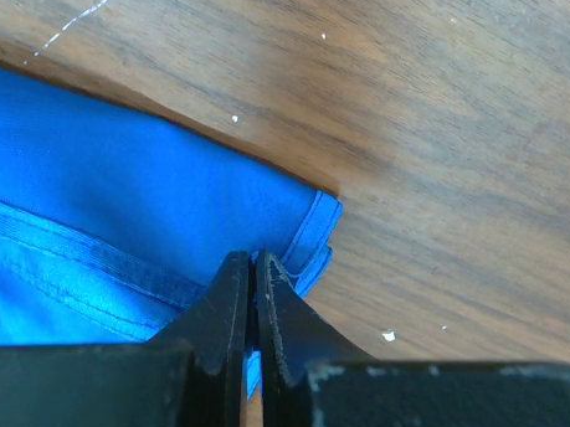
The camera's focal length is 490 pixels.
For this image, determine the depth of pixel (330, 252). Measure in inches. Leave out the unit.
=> 6.9
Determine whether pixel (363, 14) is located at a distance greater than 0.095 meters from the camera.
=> yes
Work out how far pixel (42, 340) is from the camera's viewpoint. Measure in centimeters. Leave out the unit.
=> 20.9
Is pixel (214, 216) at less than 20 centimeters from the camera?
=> yes
